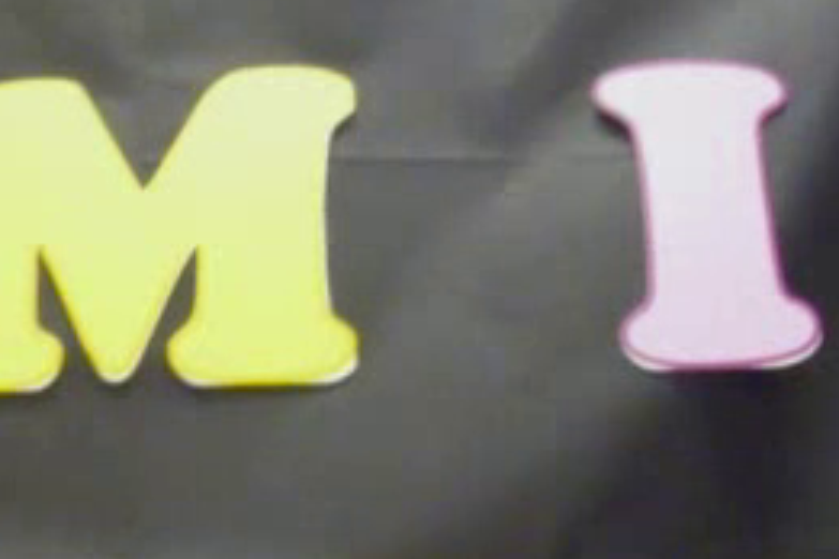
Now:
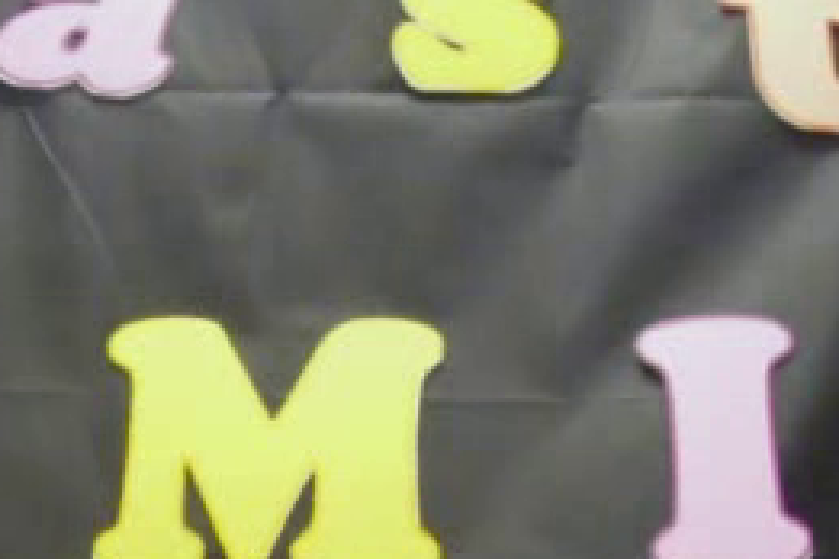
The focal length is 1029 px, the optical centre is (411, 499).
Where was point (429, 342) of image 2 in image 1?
[337, 91]
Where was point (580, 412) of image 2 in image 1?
[527, 171]
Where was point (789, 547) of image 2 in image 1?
[791, 333]
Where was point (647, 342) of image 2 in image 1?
[608, 89]
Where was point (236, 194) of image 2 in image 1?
out of view
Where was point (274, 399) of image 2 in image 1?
[146, 165]
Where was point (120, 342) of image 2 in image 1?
out of view
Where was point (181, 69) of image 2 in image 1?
out of view
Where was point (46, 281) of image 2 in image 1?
out of view
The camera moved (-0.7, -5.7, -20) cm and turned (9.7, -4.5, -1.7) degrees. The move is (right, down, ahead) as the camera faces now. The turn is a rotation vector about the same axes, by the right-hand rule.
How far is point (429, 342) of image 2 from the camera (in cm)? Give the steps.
In image 1: (337, 91)
Lens distortion: too large to triangulate
Estimated depth ≈ 105.4 cm
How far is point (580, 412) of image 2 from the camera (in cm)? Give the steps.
In image 1: (527, 171)
Lens distortion: too large to triangulate
Estimated depth ≈ 102.9 cm
